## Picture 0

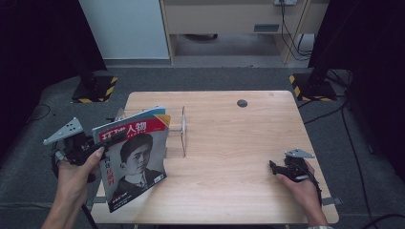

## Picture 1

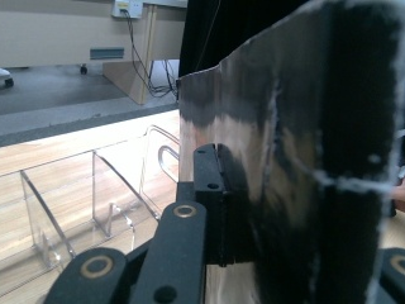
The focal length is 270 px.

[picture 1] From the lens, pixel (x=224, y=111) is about 97 mm away.
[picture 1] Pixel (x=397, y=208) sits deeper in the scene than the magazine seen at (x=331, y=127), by 496 mm.
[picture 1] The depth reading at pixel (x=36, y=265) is 318 mm.
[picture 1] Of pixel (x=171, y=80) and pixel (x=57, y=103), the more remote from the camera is pixel (x=171, y=80).
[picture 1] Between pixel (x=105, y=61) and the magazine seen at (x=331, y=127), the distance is 1754 mm.
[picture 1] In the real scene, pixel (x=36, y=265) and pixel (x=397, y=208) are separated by 615 mm, point to point.
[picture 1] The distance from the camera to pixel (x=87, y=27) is 1422 mm.
